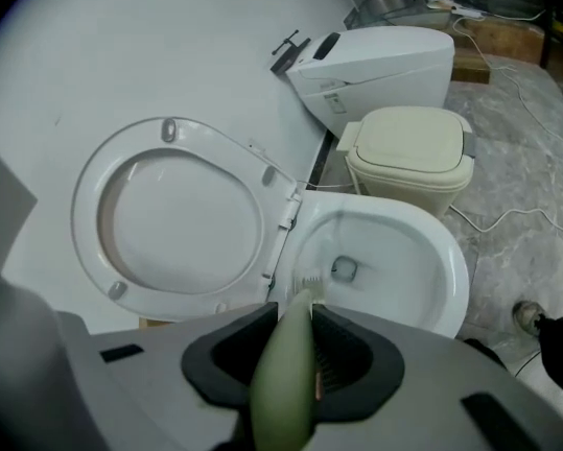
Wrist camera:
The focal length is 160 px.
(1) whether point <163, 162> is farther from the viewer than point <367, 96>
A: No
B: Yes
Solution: A: No
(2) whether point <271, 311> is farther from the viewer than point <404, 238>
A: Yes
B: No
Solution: B: No
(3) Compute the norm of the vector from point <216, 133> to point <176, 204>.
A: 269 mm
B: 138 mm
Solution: B: 138 mm
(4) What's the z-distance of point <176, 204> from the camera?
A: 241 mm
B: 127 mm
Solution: A: 241 mm
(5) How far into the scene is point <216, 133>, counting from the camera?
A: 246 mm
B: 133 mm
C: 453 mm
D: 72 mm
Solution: A: 246 mm
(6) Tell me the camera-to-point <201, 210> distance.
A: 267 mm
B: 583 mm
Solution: A: 267 mm
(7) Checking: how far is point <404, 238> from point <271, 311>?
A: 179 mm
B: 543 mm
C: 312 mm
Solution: C: 312 mm
